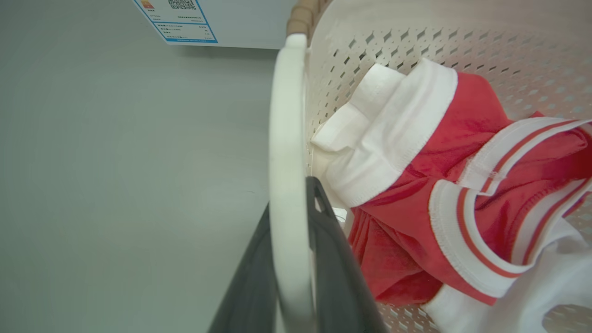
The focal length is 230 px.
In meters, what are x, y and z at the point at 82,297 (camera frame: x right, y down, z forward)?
(-0.224, 0.126, 0.222)

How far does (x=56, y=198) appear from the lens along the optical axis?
0.738 feet

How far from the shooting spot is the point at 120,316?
0.224m

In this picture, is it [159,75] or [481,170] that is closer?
[481,170]

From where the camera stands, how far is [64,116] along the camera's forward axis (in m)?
0.229

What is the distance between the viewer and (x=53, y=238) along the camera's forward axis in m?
0.223

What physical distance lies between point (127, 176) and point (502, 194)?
1.071ft

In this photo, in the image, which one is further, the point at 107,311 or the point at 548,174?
the point at 107,311

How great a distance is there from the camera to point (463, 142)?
0.138m

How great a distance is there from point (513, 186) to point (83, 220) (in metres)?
0.371

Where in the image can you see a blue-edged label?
(175,21)

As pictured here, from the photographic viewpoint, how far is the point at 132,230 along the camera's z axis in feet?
0.779

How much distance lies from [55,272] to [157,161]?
0.509 ft

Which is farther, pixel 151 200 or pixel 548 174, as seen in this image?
pixel 151 200

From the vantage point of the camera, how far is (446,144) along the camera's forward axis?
137 mm

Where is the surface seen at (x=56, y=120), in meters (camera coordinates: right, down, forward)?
(-0.257, -0.060, 0.228)

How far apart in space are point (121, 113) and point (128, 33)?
0.091 metres

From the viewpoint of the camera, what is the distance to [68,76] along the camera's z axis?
0.230 metres
